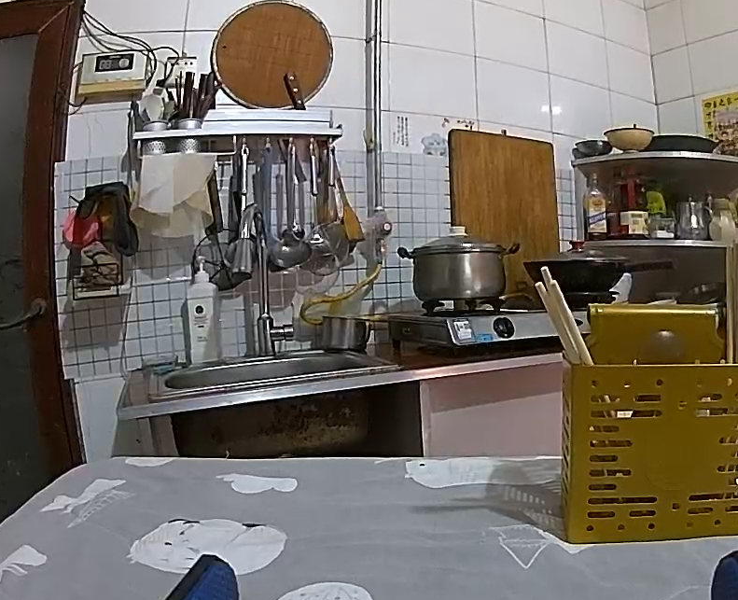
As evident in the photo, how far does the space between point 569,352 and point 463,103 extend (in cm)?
170.0

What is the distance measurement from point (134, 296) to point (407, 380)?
83.5 centimetres

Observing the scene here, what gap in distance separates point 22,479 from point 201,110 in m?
1.14

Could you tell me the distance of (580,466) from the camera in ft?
1.18

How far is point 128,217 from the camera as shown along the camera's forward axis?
1.39 metres

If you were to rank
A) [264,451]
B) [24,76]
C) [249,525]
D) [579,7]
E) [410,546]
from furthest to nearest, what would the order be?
[579,7] → [24,76] → [264,451] → [249,525] → [410,546]

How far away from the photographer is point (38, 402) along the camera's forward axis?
1.42 m

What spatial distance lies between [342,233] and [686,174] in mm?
1307

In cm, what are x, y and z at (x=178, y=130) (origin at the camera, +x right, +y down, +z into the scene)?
(-52.1, -46.7, 146.0)

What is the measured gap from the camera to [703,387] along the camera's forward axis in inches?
13.19

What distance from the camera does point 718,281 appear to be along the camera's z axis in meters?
1.94

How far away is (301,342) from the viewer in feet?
5.34

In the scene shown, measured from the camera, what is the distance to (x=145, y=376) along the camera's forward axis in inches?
53.32

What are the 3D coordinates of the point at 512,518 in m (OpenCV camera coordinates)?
(0.106, 0.163, 0.402)

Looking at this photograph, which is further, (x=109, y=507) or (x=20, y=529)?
(x=109, y=507)

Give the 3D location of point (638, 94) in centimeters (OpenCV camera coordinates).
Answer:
(111.7, -94.2, 221.6)

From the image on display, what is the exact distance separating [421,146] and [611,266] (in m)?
0.71

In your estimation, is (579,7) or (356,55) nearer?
(356,55)

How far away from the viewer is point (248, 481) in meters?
0.52

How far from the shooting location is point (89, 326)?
147.2cm

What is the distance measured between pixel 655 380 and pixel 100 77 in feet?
5.27

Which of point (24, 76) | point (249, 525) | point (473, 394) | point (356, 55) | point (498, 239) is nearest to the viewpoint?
point (249, 525)

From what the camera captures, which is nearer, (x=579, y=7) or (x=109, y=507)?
(x=109, y=507)
